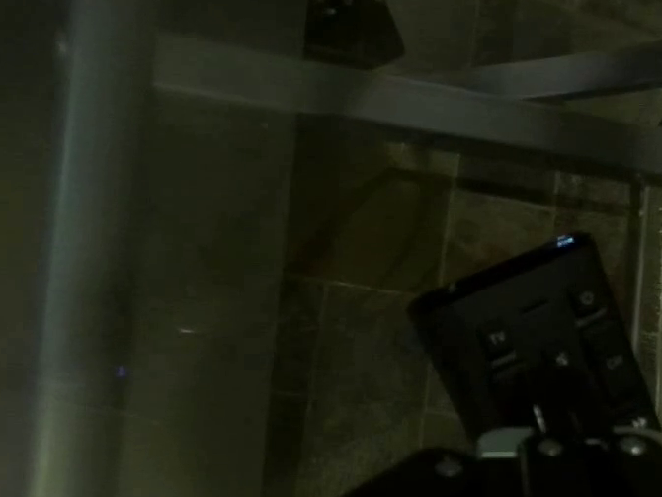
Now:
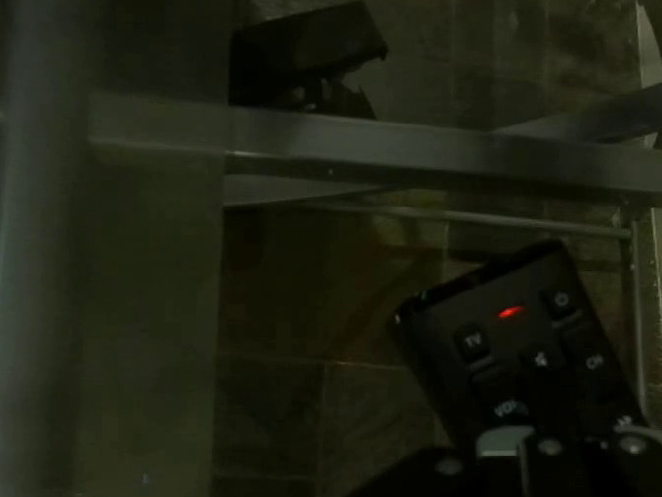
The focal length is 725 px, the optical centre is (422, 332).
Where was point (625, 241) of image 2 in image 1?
[637, 186]
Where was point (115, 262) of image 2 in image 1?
[175, 216]
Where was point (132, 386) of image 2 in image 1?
[187, 345]
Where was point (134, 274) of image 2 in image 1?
[194, 230]
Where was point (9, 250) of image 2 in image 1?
[70, 198]
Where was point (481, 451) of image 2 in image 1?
on the gripper
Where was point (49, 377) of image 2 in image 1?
[107, 331]
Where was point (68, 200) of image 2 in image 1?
[131, 148]
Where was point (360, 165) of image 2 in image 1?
[423, 131]
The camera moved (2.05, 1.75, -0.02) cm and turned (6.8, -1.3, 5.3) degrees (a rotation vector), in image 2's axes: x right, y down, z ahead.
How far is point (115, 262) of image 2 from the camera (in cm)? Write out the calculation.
In image 1: (175, 216)
Lens distortion: small
Without the rotation = (175, 216) rotated by (-6.8, 1.3, -5.3) degrees = (190, 325)
Disparity in x = 190 - 115 = 75 px
Pixels from centre = 190 - 422 = -232 px
Depth = (focal length · move right - pixels from centre · move ahead) / disparity = (725 · 2.05 - (-232) · (-0.02)) / 75 = (1486.25 - 4.64) / 75 = 1481.61 / 75 = 19.8 cm
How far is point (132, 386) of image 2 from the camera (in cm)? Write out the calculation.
In image 1: (187, 345)
Lens distortion: small
Without the rotation = (187, 345) rotated by (-6.8, 1.3, -5.3) degrees = (209, 452)
Disparity in x = 209 - 132 = 77 px
Pixels from centre = 209 - 422 = -213 px
Depth = (focal length · move right - pixels from centre · move ahead) / disparity = (725 · 2.05 - (-213) · (-0.02)) / 77 = (1486.25 - 4.26) / 77 = 1481.99 / 77 = 19.2 cm
